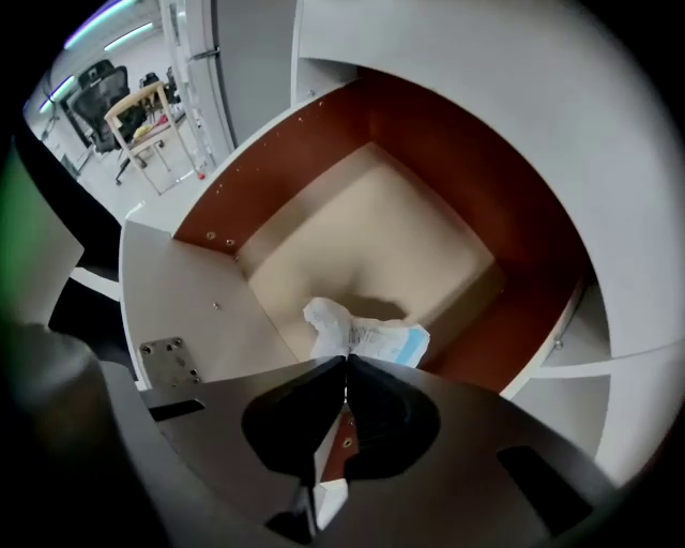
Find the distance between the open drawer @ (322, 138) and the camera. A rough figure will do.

19 cm

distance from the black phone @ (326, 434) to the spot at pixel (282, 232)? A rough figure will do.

This image doesn't seem to have a black phone in it.

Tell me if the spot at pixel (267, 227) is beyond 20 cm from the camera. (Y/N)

Y

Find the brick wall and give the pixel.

I don't see any brick wall in this image.

